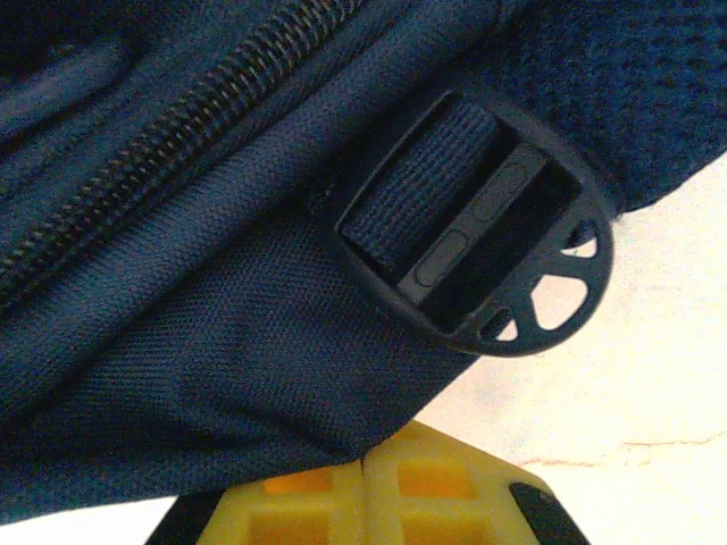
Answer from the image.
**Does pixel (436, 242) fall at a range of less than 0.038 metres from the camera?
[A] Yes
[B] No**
B

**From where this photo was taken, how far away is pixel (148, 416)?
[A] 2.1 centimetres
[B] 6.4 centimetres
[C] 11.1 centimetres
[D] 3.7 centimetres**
B

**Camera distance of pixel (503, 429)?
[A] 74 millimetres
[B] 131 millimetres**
B

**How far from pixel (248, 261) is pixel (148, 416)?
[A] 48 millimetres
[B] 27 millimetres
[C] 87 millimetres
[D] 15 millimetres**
B

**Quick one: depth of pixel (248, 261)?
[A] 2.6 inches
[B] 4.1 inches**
A

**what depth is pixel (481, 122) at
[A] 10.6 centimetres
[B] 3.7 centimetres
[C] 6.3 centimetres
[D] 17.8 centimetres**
C

